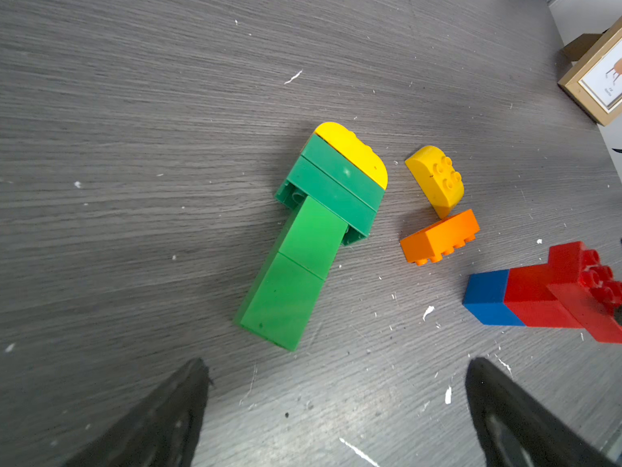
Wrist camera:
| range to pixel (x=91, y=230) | 147 millimeters |
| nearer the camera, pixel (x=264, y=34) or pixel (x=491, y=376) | pixel (x=491, y=376) |
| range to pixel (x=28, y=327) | 131 millimeters |
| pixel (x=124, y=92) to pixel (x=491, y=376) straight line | 224 millimeters |
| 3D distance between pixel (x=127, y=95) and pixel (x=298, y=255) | 137 millimeters |
